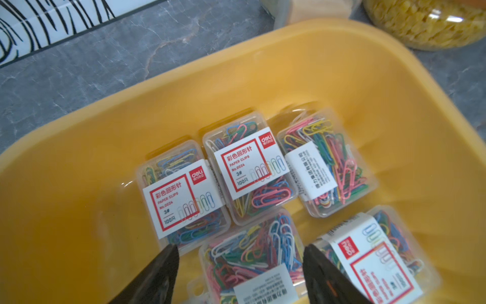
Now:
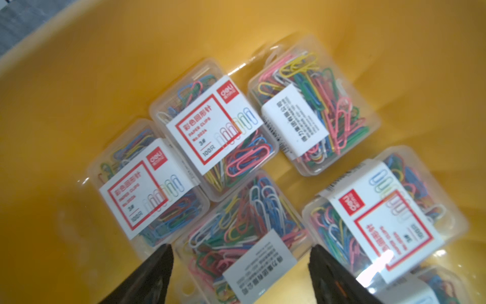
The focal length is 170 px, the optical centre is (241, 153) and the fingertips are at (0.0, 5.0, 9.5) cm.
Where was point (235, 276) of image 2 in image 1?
[243, 294]
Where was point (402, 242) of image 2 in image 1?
[389, 289]
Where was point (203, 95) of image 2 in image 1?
[247, 137]
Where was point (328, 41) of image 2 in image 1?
[342, 113]
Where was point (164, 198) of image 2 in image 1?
[196, 210]
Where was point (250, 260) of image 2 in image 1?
[259, 283]
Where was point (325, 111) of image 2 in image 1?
[335, 166]
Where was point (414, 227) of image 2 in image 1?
[398, 276]
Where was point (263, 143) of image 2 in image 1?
[286, 186]
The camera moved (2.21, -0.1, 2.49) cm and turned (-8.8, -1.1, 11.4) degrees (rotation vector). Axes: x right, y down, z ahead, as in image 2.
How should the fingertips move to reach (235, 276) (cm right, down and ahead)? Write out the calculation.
In image 1: (243, 294)
Lens distortion: small
With the camera's turn undone = (243, 294) rotated by (8.8, 1.1, -11.4) degrees = (268, 252)
Parallax in x = 268 - 235 = 33 px
Pixels from centre = 268 - 241 = 27 px
Depth = (focal length × move right - pixels from centre × move ahead) / parallax = (170 × 2.21 - 27 × 2.49) / 33 = (375.7 - 67.23) / 33 = 308.47 / 33 = 9.3 cm
Right of the camera ≈ -0.3 cm
Down from the camera ≈ 6.3 cm
Offset = (right, down, depth) - fingertips = (-0.3, 6.3, 9.3) - (0.0, 5.0, 9.5) = (-0.3, 1.3, -0.2) cm
If I closed now, would that point be between the fingertips? maybe
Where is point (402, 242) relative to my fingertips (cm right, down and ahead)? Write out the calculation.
In image 1: (389, 289)
Lens distortion: small, but non-square pixels can throw off triangulation
Depth by eye ≈ 8.7 cm
Right of the camera ≈ 8.3 cm
Down from the camera ≈ 4.3 cm
Offset = (right, down, depth) - fingertips = (8.3, 4.3, 8.7) - (0.0, 5.0, 9.5) = (8.3, -0.7, -0.8) cm
If I closed now, would that point be between the fingertips? no
